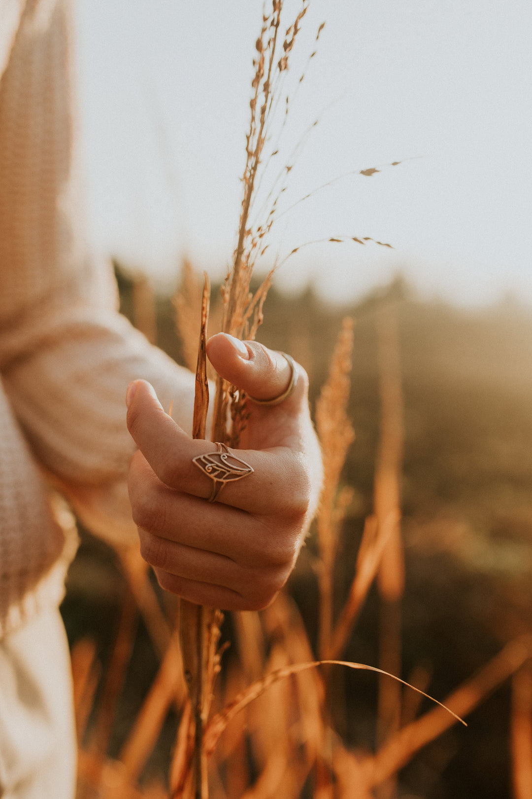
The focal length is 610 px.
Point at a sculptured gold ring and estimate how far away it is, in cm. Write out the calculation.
Location: (221, 468)
Edges: (192, 462), (252, 473)
Size in pixels = sqrt((252 - 192)^2 + (473 - 462)^2) = 61 px
Actual size ≈ 1.9 cm
Depth = focal length * actual size / size in pixels = 610 * 1.9 / 61 = 19.0 cm
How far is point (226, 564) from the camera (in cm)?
21.0
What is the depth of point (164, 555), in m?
0.207
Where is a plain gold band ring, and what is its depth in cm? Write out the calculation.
Location: (288, 390)
Edges: (266, 404), (297, 364)
Size in pixels = sqrt((297 - 266)^2 + (404 - 364)^2) = 51 px
Actual size ≈ 2.0 cm
Depth = focal length * actual size / size in pixels = 610 * 2.0 / 51 = 23.9 cm
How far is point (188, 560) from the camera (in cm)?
20.7
